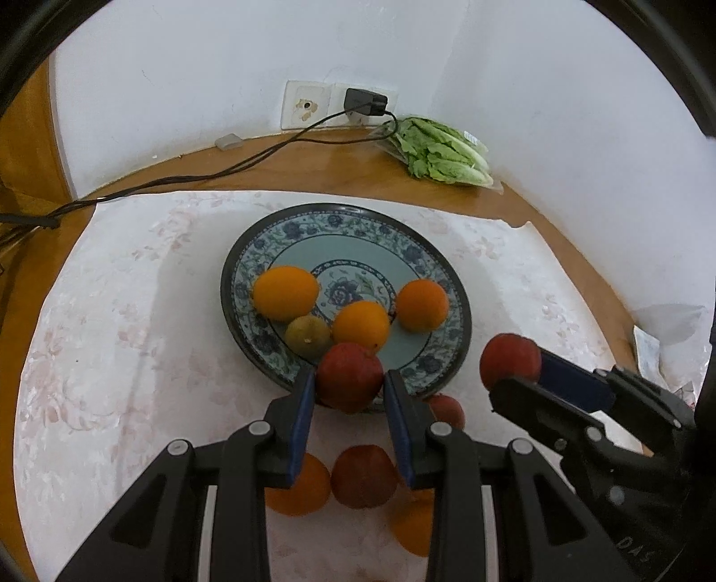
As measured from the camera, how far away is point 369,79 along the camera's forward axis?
38.0 centimetres

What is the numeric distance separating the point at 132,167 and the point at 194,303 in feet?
0.872

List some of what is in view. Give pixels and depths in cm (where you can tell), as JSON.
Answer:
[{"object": "small greenish fruit", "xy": [308, 336], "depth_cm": 14.2}, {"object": "blue patterned plate", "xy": [421, 251], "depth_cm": 22.8}, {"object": "white floral cloth", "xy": [112, 358]}, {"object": "red apple", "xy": [350, 377], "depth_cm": 11.1}]

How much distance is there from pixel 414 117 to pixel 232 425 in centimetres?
47.4

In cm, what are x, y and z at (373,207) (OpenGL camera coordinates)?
(2.8, 10.4, -27.9)

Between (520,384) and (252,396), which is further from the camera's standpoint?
(252,396)

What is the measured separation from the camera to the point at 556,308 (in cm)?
25.3

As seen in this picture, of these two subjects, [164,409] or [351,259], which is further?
[351,259]

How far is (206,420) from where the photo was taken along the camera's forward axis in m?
0.122

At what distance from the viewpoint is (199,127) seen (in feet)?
0.902

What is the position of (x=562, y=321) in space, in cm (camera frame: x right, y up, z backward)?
(24.6, -1.8, -24.3)

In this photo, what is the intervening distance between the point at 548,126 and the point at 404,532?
67.8 centimetres

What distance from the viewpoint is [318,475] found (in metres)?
0.099

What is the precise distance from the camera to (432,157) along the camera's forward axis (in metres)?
0.370

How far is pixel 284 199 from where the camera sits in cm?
25.6

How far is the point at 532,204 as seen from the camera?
485mm

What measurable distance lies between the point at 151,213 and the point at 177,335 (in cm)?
14.6

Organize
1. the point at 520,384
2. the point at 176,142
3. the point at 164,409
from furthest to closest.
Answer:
1. the point at 176,142
2. the point at 164,409
3. the point at 520,384
